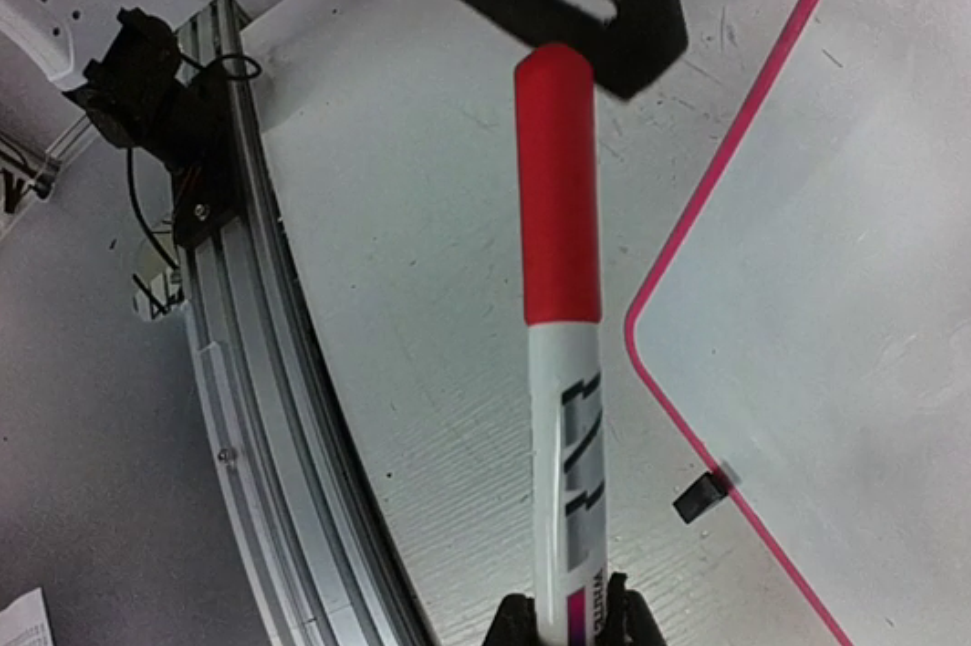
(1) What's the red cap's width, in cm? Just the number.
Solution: 1.0
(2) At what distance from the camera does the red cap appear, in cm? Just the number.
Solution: 8.5
